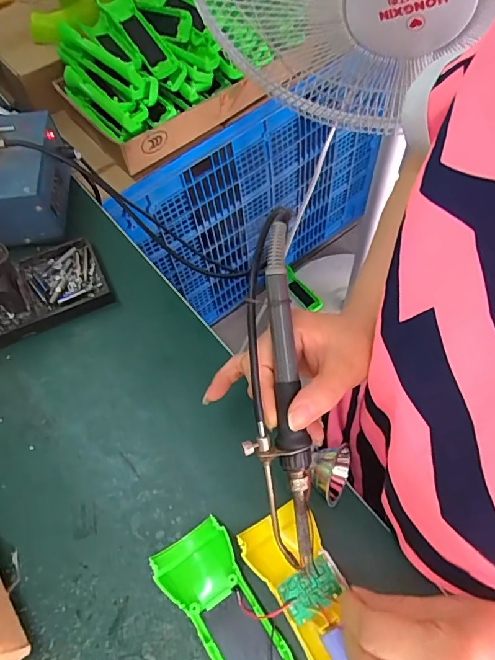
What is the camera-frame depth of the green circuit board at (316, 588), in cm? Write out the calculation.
Edges: (286, 609), (338, 569)
Actual size parallel to the image plane ≈ 4.1 cm
Size in pixels = √((338 - 286)² + (609 - 569)²) = 66 px
Focal length ≈ 460 px
Depth = focal length · actual size / size in pixels = 460 · 4.1 / 66 = 28.6 cm
